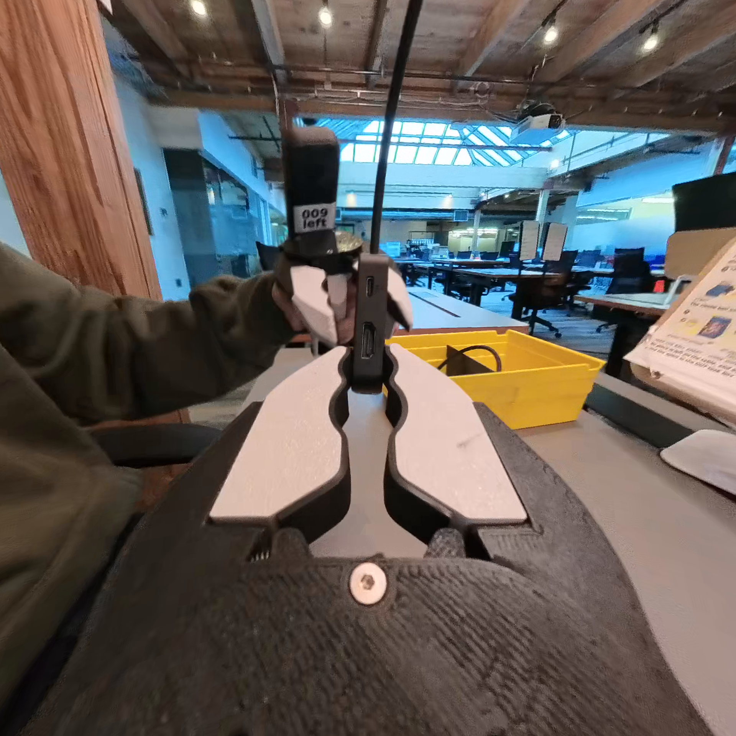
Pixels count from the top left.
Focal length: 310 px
Measured from the camera, the black switch near 368,314 is 12 centimetres away.
From the camera's viewpoint, the farther of the surface at 516,641 and the yellow bin near 518,382 is the yellow bin near 518,382.
The camera is separated from the surface at 469,715 by 4 centimetres.
Along the camera's viewing axis, the surface at 659,388 is 40 centimetres out.
The photo places the surface at 687,475 at a depth of 37 centimetres.
The depth at the surface at 653,296 is 201 centimetres.
